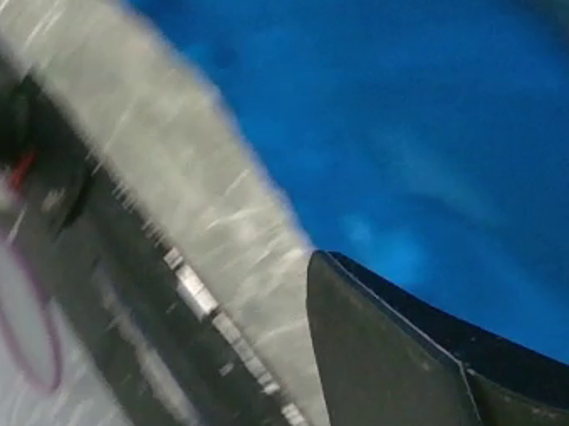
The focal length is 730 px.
The depth of the point at (59, 368) minus the depth of the point at (257, 233) comes out to 12.2 cm.
The camera is separated from the point at (47, 88) by 53.0 cm.
The range from the camera to the point at (427, 413) is 9.7 cm.
